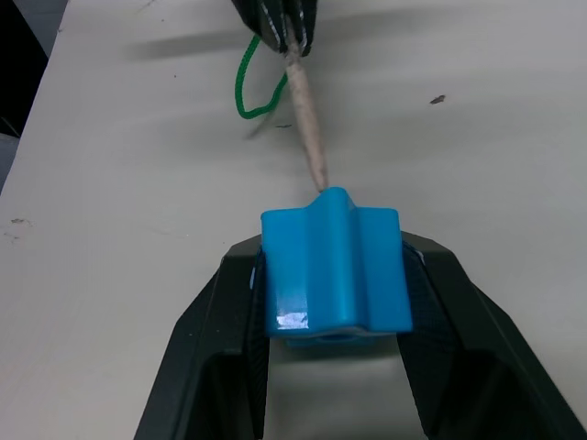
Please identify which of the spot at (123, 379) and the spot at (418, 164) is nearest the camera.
The spot at (123, 379).
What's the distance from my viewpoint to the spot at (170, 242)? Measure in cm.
10.9cm.
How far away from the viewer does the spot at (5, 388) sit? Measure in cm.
9.0cm.
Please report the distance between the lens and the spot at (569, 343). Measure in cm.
8.8cm.
